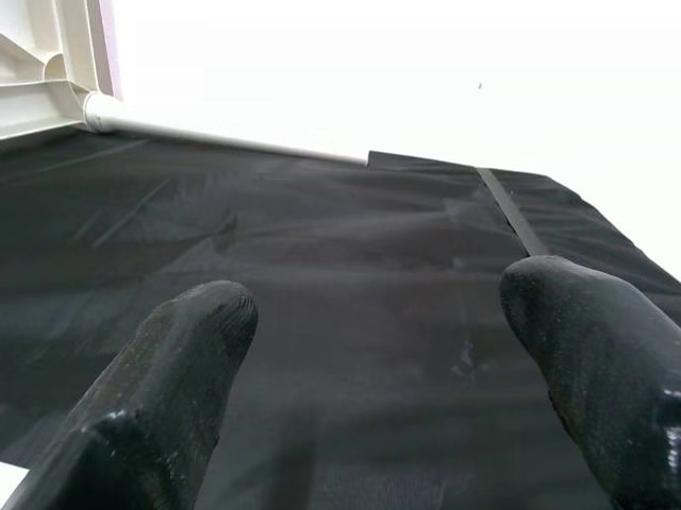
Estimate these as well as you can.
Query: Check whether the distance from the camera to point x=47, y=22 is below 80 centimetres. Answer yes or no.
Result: yes
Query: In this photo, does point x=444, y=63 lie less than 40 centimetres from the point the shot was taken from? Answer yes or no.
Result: no
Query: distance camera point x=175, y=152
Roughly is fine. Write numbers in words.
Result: fifty-one centimetres
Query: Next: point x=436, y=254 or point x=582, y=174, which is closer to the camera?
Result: point x=436, y=254
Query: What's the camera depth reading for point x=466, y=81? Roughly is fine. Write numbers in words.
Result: fifty-five centimetres
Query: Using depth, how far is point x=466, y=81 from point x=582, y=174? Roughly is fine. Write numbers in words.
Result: twenty centimetres
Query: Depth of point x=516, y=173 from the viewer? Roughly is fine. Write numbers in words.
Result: fifty-seven centimetres
